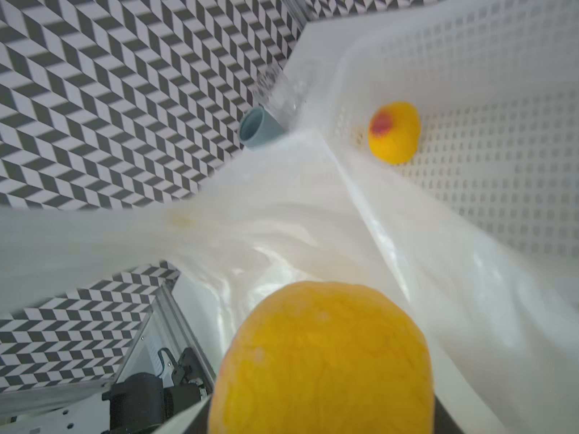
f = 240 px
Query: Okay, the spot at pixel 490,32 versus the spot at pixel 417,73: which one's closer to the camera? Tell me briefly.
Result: I'd say the spot at pixel 490,32.
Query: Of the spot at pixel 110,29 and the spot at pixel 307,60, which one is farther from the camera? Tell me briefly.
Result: The more distant is the spot at pixel 307,60.
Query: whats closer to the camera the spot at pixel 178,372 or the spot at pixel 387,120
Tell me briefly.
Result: Should be the spot at pixel 387,120.
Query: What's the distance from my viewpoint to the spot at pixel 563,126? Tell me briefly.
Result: Depth: 24.8cm.
